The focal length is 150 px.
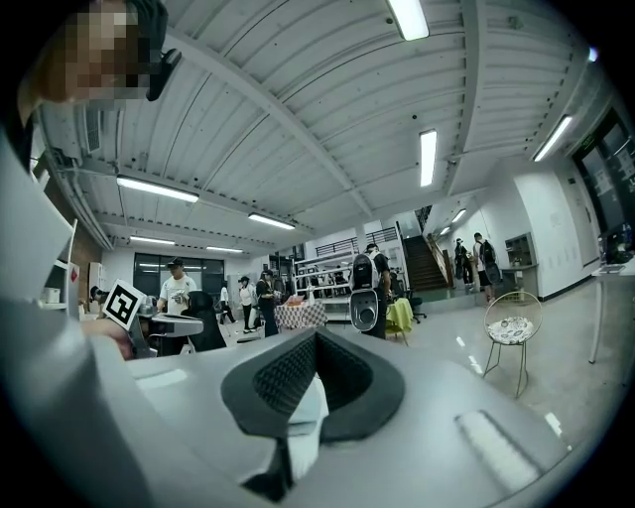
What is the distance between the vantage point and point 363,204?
3244mm

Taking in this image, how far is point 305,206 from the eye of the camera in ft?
11.074

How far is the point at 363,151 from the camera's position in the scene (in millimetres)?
1906

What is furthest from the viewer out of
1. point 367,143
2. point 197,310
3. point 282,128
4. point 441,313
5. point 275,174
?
point 441,313

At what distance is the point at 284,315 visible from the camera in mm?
2839

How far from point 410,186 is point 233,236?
198.29 inches

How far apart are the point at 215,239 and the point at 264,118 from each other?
12.379ft

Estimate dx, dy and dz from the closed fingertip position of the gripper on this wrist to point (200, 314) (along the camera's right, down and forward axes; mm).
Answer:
(-1002, 472, 962)

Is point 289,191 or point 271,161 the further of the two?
point 289,191

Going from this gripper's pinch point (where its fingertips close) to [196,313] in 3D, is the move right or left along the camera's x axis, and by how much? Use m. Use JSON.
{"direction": "left", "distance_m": 1.022}

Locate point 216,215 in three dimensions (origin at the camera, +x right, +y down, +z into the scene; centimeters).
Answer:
(-230.5, -88.9, 304.7)

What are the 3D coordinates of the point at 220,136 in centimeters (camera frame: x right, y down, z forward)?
(-113.9, -140.5, 133.0)

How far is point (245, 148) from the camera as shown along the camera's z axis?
5.280 feet

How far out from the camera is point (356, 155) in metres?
1.989

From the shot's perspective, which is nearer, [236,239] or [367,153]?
[367,153]

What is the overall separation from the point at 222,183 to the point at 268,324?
2693mm

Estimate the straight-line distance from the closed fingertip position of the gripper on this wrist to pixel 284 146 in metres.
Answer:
2.229

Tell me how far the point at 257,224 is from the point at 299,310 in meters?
2.556

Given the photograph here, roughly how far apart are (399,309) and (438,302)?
6.757ft

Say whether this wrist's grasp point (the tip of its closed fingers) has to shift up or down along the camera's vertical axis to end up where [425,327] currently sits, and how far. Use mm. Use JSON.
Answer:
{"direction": "down", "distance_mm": 1335}

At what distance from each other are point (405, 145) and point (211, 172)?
2.931 metres

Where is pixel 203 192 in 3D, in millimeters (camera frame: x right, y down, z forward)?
(-1948, -1061, 2135)

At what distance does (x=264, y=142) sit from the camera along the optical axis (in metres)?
1.587

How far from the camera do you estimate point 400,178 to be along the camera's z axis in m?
2.543

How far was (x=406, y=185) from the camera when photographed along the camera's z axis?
278.0 centimetres

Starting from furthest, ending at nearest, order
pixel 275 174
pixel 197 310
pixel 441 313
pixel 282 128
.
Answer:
pixel 441 313 > pixel 275 174 > pixel 282 128 > pixel 197 310

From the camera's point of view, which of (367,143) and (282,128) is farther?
(367,143)
